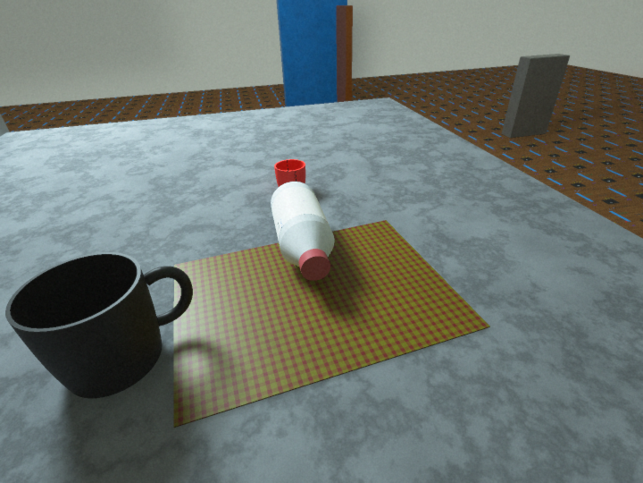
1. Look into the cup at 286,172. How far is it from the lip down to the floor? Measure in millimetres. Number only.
34
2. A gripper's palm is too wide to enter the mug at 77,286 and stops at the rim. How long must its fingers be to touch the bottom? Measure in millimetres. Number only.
78
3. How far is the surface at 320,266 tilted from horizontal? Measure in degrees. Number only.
90
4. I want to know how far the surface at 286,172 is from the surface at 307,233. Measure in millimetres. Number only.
198
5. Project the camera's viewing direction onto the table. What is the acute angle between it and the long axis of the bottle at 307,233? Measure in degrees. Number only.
11
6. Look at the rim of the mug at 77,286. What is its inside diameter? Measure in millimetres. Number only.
82
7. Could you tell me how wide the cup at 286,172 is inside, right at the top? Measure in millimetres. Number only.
43
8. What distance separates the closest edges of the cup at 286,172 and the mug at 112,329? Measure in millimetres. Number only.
266
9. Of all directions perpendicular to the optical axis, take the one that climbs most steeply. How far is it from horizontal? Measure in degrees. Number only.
56
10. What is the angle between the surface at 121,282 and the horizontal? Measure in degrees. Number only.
88
